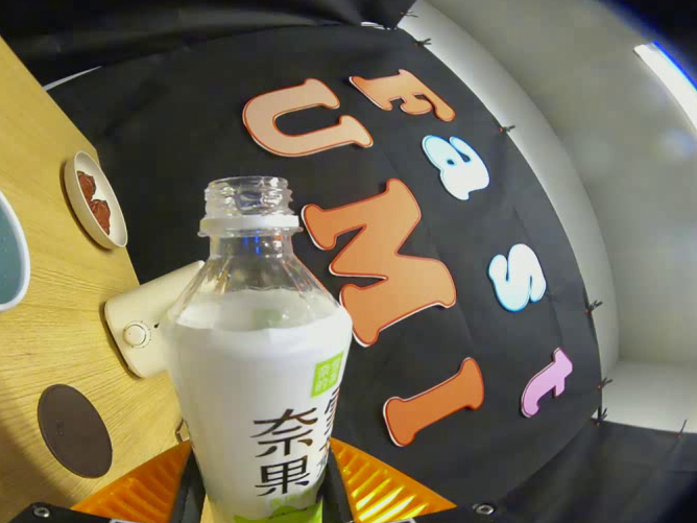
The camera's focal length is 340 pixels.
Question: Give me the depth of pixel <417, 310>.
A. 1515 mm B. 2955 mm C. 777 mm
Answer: C

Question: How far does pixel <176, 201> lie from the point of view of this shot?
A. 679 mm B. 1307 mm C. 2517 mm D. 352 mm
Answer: A

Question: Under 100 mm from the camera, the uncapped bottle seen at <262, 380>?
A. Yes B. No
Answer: A

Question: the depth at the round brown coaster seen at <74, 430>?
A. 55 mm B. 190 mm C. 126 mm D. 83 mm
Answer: B

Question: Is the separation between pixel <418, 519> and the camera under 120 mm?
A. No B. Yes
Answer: B

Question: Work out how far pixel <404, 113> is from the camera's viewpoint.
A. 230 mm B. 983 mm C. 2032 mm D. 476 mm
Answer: B

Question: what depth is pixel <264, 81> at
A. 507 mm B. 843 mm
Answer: B

